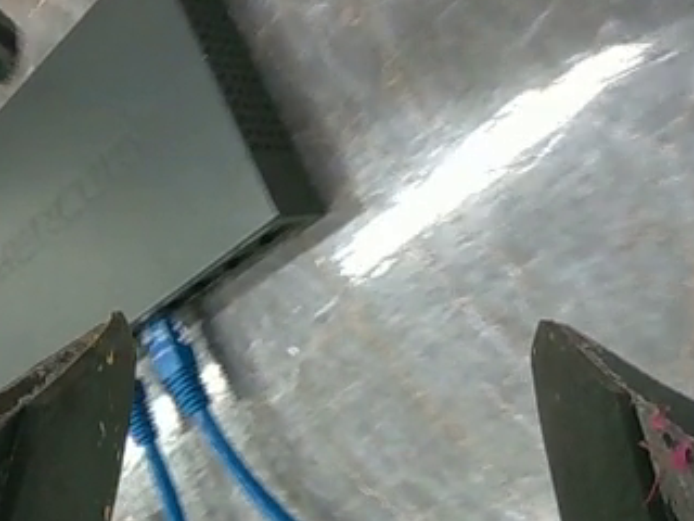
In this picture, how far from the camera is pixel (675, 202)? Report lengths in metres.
0.205 m

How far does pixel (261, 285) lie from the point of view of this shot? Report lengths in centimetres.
28.1 cm

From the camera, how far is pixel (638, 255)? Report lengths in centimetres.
21.1 cm

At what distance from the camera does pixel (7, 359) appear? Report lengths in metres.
0.321 m

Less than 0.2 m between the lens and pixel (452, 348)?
No

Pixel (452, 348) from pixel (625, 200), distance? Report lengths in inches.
2.5 in

